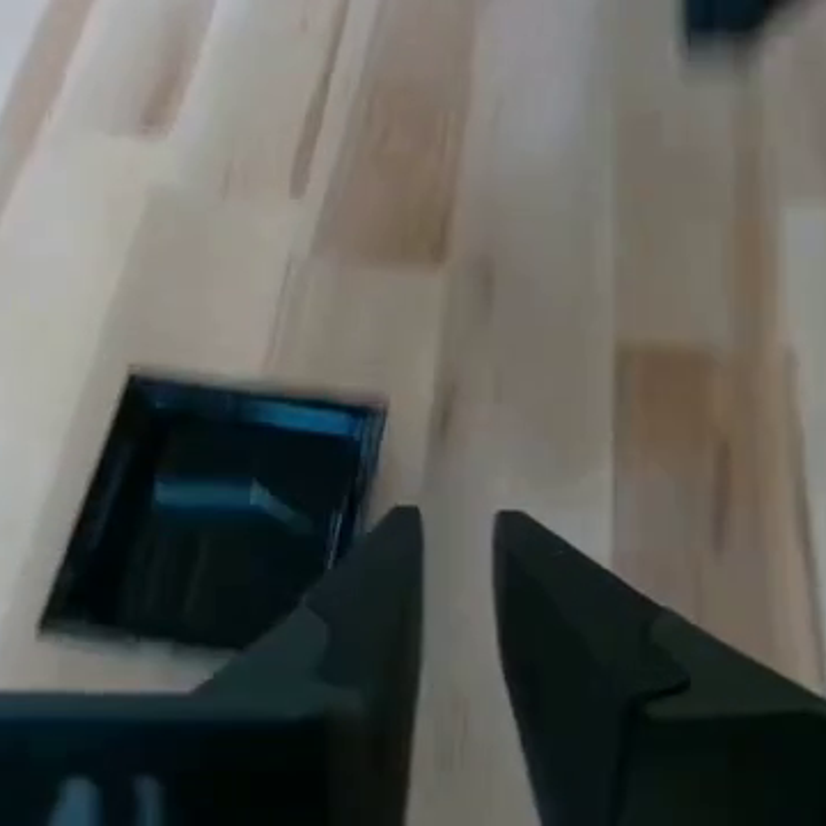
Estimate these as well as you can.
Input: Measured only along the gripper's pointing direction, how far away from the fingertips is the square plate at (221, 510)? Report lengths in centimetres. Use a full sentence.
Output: The approach depth from the fingertips to the square plate is about 6.2 cm.
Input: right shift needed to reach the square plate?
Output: nope
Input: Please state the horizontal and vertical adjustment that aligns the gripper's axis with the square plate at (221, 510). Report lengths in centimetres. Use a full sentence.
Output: Aligning the claw with the square plate at (221, 510) in the gripper's own frame takes 5.3 cm to the left and 2.5 cm down.
